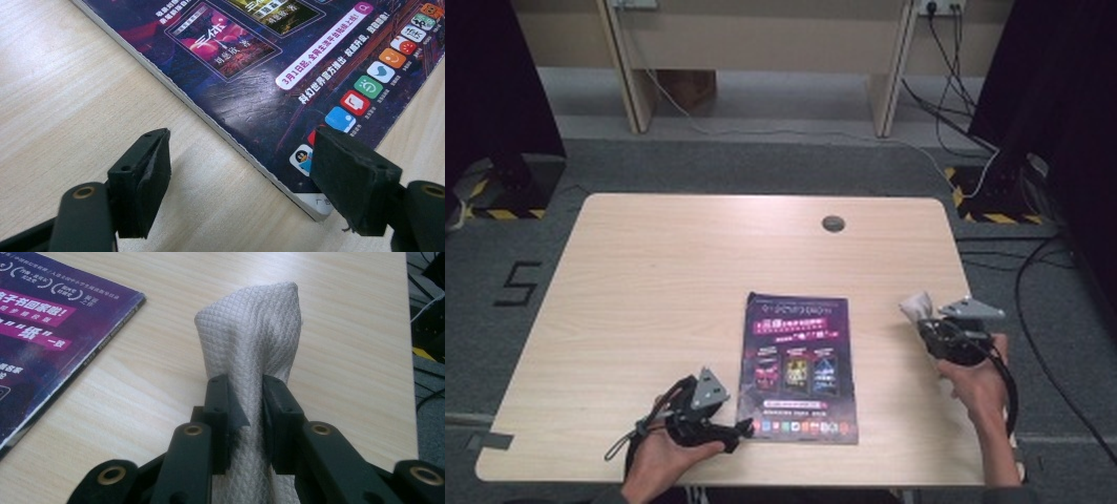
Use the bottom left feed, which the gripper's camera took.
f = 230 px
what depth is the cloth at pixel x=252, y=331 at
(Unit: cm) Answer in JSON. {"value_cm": 9.4}
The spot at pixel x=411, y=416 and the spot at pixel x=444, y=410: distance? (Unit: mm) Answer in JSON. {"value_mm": 1163}
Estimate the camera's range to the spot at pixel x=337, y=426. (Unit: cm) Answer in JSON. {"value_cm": 16.2}
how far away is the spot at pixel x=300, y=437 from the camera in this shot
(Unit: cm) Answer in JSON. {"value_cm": 6.8}
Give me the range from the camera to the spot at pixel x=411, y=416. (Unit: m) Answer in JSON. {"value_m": 0.170}
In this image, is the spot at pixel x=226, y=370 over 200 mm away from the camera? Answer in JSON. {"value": false}
